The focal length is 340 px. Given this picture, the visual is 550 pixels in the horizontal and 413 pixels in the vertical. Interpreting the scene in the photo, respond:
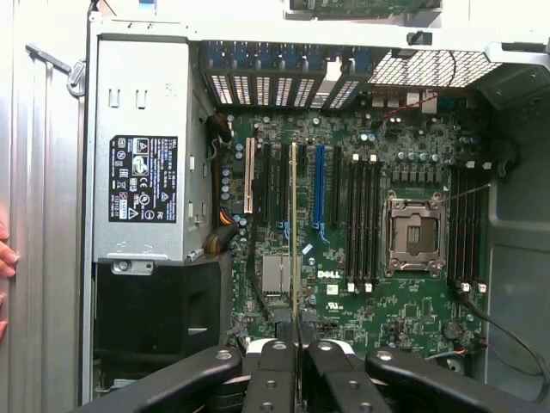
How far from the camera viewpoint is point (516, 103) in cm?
33.2

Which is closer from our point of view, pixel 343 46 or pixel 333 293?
pixel 343 46

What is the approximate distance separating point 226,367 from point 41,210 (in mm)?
411

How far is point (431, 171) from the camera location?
1.323ft

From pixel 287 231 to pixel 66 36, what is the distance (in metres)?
0.354

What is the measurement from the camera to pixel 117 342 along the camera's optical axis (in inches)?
9.85

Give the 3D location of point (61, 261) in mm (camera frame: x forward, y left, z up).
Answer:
(405, 257, -61)

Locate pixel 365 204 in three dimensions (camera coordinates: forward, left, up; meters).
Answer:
(0.400, -0.108, 0.008)

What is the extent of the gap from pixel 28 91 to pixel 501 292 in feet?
1.980

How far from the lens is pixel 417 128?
403 millimetres

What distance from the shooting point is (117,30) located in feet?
0.804

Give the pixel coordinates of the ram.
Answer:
(295,224)

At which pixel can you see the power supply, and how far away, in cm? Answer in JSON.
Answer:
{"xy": [142, 181], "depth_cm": 25.0}

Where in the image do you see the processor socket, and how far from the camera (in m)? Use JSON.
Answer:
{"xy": [414, 237], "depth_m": 0.402}

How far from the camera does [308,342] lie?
0.120 metres

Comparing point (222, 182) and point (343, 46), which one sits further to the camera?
point (222, 182)

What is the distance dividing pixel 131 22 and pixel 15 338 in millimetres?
390

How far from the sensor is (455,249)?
15.89 inches

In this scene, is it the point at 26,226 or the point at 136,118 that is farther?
the point at 26,226

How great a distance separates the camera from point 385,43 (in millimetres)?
251
